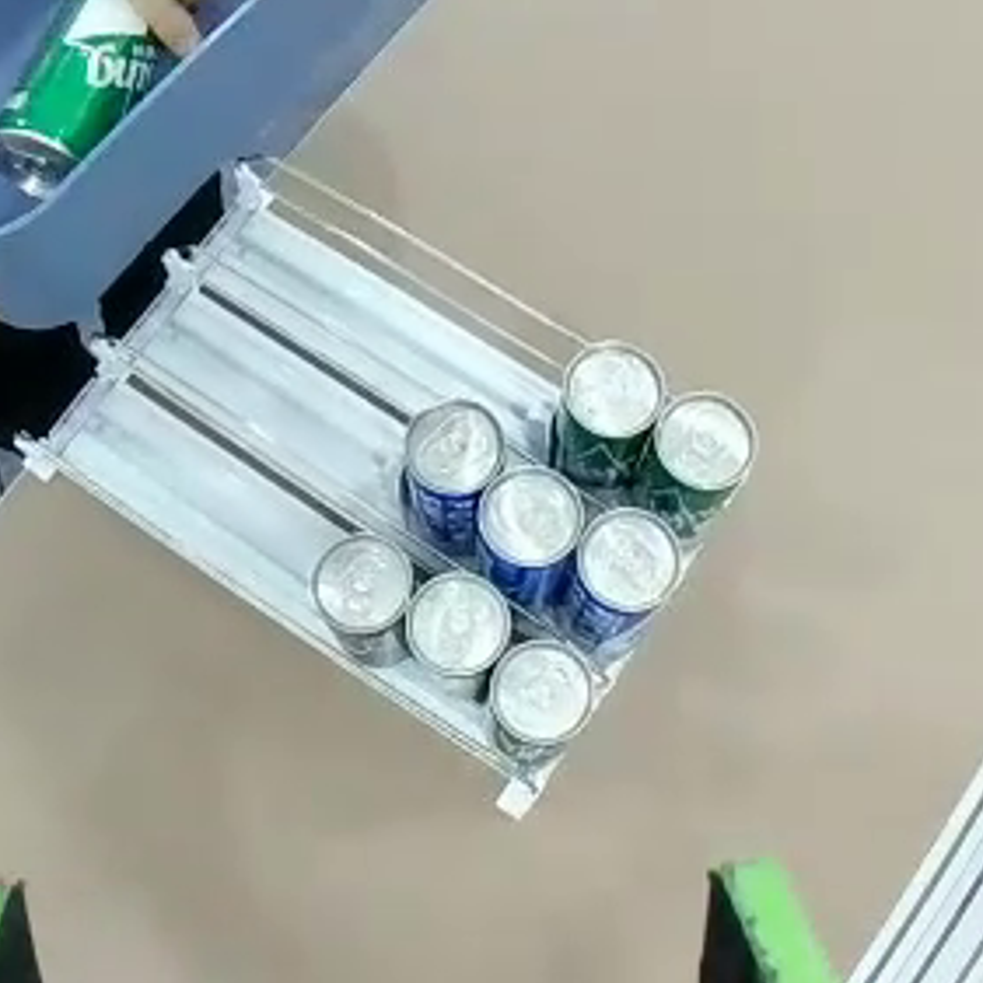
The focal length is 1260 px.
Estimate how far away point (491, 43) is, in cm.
85.5
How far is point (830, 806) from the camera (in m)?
0.697
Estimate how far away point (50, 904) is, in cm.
71.5
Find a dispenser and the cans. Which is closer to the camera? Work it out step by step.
Dispenser: pixel (267, 337), depth ≈ 80.1 cm
Cans: pixel (533, 519), depth ≈ 60.9 cm
Compare the depths: 60.9 < 80.1
Closer: cans
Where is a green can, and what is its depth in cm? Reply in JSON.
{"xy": [82, 75], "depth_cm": 50.6}
